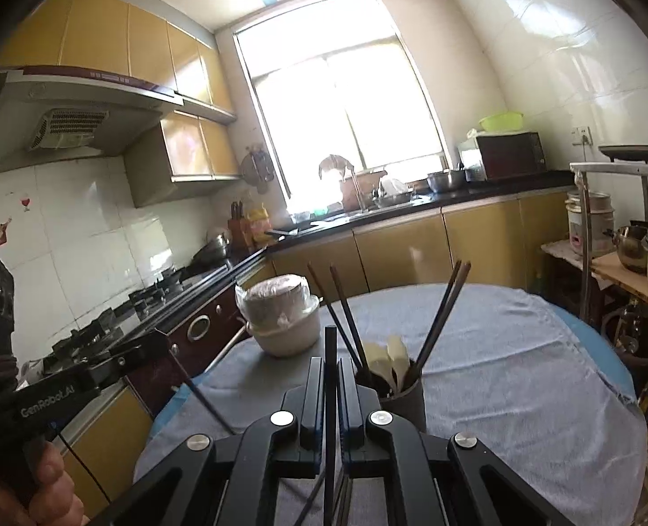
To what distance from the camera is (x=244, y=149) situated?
1782 millimetres

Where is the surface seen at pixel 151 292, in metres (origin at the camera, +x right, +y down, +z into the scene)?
(-0.641, 0.091, 0.861)

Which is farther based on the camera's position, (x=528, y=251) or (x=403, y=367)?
(x=528, y=251)

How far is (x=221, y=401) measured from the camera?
0.478 metres

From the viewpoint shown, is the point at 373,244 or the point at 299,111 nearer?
the point at 373,244

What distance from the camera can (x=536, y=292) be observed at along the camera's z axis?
1.117 m

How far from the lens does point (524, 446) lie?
0.195m

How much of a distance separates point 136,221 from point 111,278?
36.3 cm

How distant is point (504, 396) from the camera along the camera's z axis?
0.924 ft

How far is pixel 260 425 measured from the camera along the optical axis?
7.0cm

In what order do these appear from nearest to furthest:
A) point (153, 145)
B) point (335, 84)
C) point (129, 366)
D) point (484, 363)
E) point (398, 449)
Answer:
point (398, 449) < point (129, 366) < point (484, 363) < point (153, 145) < point (335, 84)

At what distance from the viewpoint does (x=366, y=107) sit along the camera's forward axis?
165.4 cm

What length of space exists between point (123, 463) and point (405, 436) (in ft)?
2.047

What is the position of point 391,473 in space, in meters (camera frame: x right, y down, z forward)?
(0.018, 0.055, 0.055)

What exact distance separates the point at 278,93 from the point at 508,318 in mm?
1986

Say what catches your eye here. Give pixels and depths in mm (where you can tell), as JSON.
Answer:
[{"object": "single black chopstick", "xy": [330, 380]}, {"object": "dark cylindrical holder", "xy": [405, 398], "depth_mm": 247}]

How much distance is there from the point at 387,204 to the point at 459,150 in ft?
2.270

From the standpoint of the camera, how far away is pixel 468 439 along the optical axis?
6.0 cm
